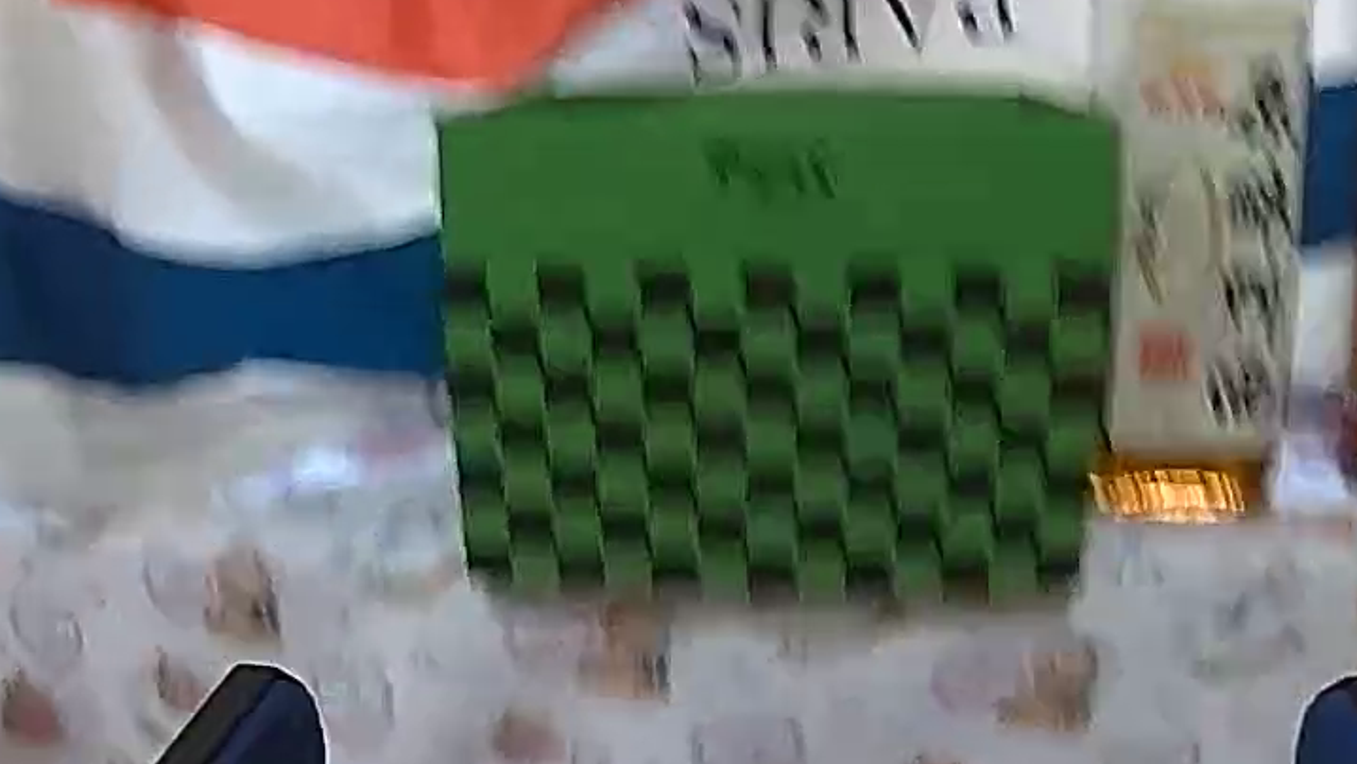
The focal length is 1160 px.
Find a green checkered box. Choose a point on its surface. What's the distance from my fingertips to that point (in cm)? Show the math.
Where the fingertips would meet: at (798, 644), depth ≈ 13.1 cm
Green checkered box: at (802, 337), depth ≈ 29.4 cm
Ahead = object depth - fingertip depth = 29.4 - 13.1 = 16.3 cm
Right of the fingertips ≈ 0.1 cm
Down from the fingertips ≈ -3.6 cm
Distance = sqrt(ahead^2 + right^2 + down^2) = sqrt(16.3^2 + 0.1^2 + (-3.6)^2) = 16.7 cm
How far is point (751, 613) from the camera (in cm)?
33.6
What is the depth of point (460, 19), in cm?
34.9
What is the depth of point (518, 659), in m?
0.341
